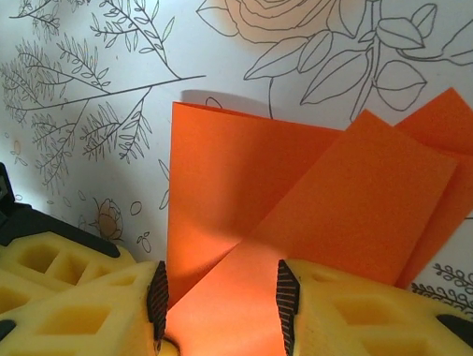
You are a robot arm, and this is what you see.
Query: So if I just push forward from here, do I pass within 0.01 metres of the thin bright orange paper sheet near 236,166?
A: Yes
B: No
Result: B
Query: find the forward offset of the thin bright orange paper sheet near 236,166 from the fingertips along the tool axis
[metres]
Result: 0.014 metres
